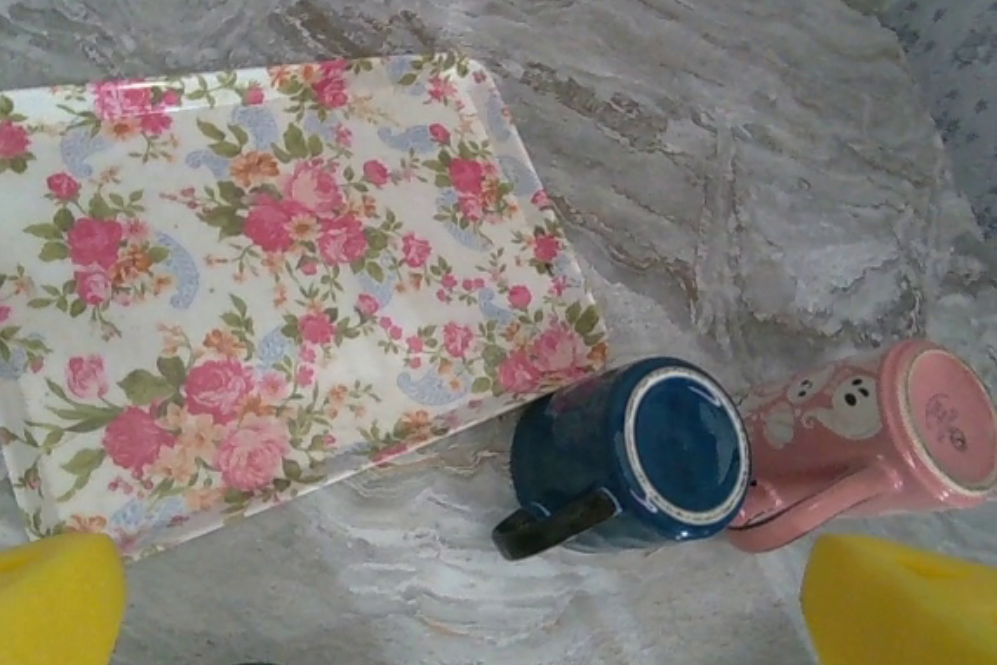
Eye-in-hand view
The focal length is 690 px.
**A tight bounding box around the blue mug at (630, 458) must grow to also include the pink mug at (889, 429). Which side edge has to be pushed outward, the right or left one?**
right

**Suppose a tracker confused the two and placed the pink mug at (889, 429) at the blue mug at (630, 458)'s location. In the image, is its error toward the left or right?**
left

